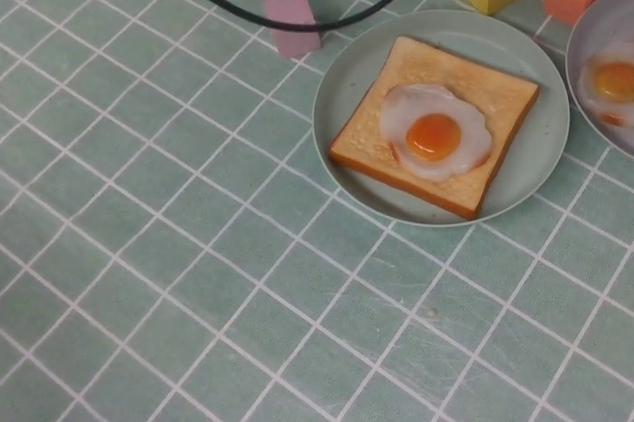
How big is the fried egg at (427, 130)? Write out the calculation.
True size ≈ 8.6 cm
Endpoints: (383, 102), (480, 164)
Size in the image = √((480 − 383)² + (164 − 102)²) = 115 px
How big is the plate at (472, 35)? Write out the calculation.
True size ≈ 18.6 cm
Endpoints: (313, 124), (568, 112)
Size in the image = √((568 − 313)² + (124 − 112)²) = 255 px
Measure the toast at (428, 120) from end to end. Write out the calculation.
True size ≈ 11.3 cm
Endpoints: (366, 93), (505, 153)
Size in the image = √((505 − 366)² + (153 − 93)²) = 151 px
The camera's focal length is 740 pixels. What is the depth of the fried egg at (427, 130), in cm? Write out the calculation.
Depth = focal length × true size / size in the image = 740 × 8.6 / 115 = 55.3 cm
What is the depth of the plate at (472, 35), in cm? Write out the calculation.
Depth = focal length × true size / size in the image = 740 × 18.6 / 255 = 54.0 cm
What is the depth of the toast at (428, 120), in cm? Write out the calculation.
Depth = focal length × true size / size in the image = 740 × 11.3 / 151 = 55.4 cm
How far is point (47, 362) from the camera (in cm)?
47.9
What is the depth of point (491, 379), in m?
0.457
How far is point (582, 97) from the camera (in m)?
0.545
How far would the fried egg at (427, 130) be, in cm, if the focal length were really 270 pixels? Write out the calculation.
Depth = focal length × true size / size in the image = 270 × 8.6 / 115 = 20.2 cm
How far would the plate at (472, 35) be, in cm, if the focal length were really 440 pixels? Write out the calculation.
Depth = focal length × true size / size in the image = 440 × 18.6 / 255 = 32.1 cm
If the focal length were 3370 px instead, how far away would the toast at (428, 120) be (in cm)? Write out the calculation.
Depth = focal length × true size / size in the image = 3370 × 11.3 / 151 = 252.2 cm
